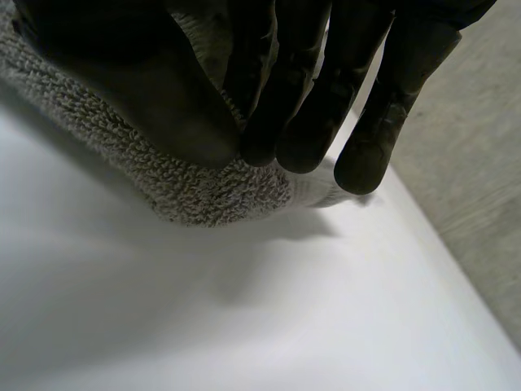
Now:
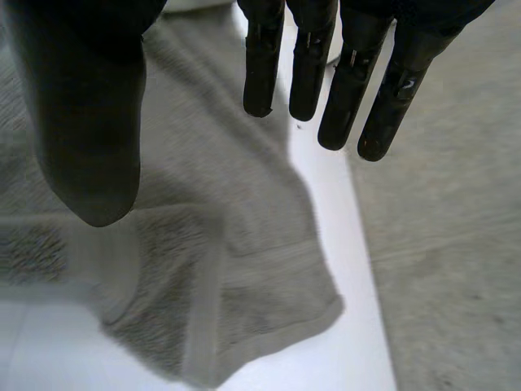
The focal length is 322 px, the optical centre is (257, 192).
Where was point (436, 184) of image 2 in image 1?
[484, 131]
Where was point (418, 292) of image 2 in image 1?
[509, 252]
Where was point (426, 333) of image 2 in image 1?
out of view
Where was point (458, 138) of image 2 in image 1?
[490, 76]
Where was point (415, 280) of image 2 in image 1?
[501, 240]
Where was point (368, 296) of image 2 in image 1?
[456, 272]
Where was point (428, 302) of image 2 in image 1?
out of view
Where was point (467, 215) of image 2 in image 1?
out of view
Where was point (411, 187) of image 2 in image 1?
[456, 143]
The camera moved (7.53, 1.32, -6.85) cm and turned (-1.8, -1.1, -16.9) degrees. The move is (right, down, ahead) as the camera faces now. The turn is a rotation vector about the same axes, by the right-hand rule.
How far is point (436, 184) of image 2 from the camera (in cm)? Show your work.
Match in image 1: (484, 131)
Lens distortion: small
Corrected for the turn = (484, 131) rotated by (1.8, 1.1, 16.9) degrees = (504, 191)
Disparity in x = 504 - 436 = 68 px
Pixels from centre = 504 - 257 = 247 px
Depth = (focal length * move right - pixels from centre * move ahead) / disparity = (322 * 7.53 - 247 * (-6.85)) / 68 = (2424.66 - (-1691.95)) / 68 = 4116.61 / 68 = 60.5 cm
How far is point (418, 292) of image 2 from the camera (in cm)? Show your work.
Match in image 1: (509, 252)
Lens distortion: small
Corrected for the turn = (509, 252) rotated by (1.8, 1.1, 16.9) degrees = (490, 314)
Disparity in x = 490 - 418 = 72 px
Pixels from centre = 490 - 257 = 233 px
Depth = (focal length * move right - pixels from centre * move ahead) / disparity = (322 * 7.53 - 233 * (-6.85)) / 72 = (2424.66 - (-1596.05)) / 72 = 4020.71 / 72 = 55.8 cm
